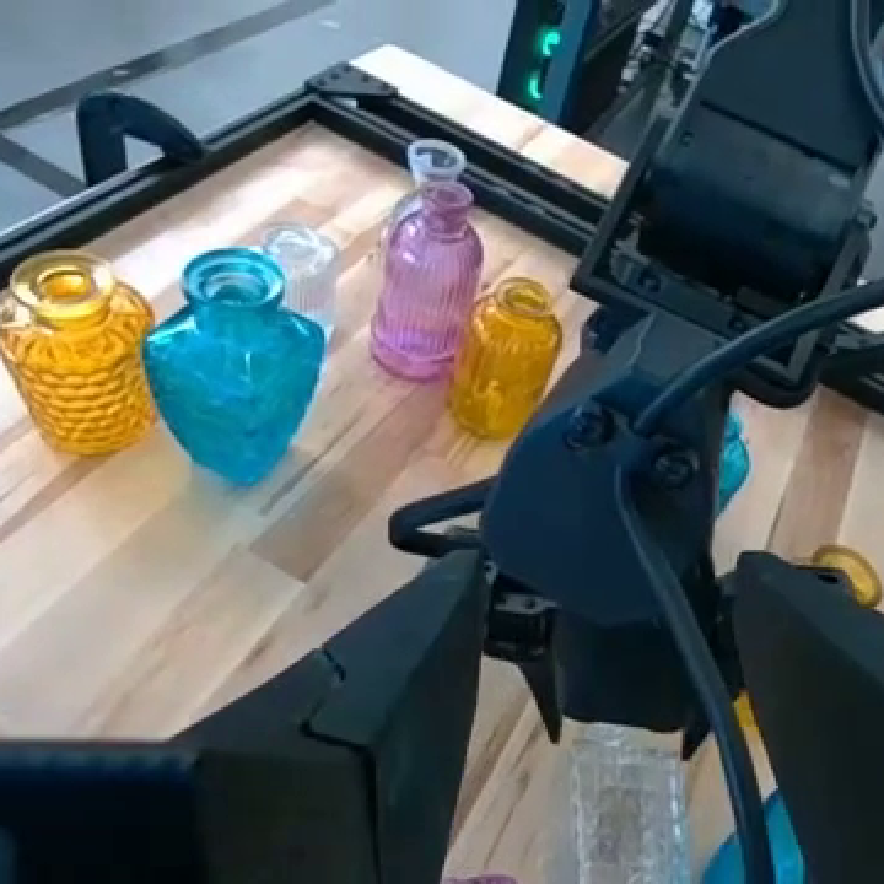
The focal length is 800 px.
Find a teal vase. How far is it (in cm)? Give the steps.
Position in the image: (234, 354)
Edges: (164, 322), (308, 401)
Span in pixels = √((308 - 164)² + (401 - 322)²) = 164 px
Physical span ≈ 8.0 cm
Distance from the camera = focal length × physical span / span in pixels = 800 × 8.0 / 164 = 39.0 cm
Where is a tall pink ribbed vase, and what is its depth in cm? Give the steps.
Position in the image: (435, 246)
Edges: (411, 379), (447, 181)
Span in pixels = √((447 - 411)² + (379 - 181)²) = 201 px
Physical span ≈ 13.1 cm
Distance from the camera = focal length × physical span / span in pixels = 800 × 13.1 / 201 = 52.1 cm
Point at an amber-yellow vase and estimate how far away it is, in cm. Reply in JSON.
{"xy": [69, 320], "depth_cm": 38.0}
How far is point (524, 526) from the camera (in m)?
0.217
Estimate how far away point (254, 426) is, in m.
0.409
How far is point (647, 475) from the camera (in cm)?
20.5
